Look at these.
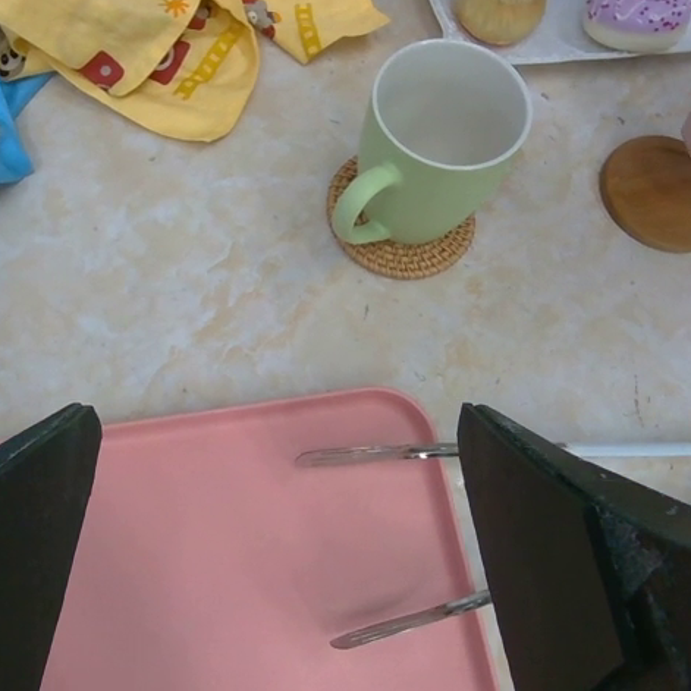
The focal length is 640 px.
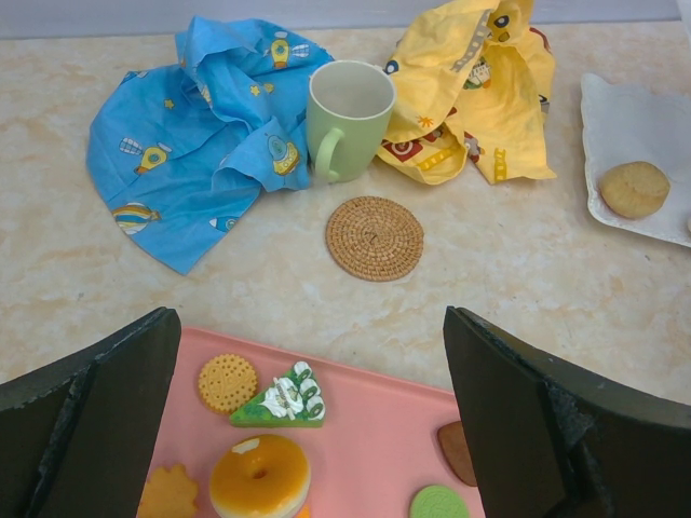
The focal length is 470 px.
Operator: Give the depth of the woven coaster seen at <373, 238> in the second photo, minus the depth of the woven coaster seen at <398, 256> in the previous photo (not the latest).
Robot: 6.2 centimeters
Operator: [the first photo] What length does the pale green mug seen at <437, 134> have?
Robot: about 11.3 centimeters
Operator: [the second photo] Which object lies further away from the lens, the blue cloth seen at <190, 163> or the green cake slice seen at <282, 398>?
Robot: the blue cloth
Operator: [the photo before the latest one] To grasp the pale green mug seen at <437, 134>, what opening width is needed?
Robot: about 7.4 centimeters
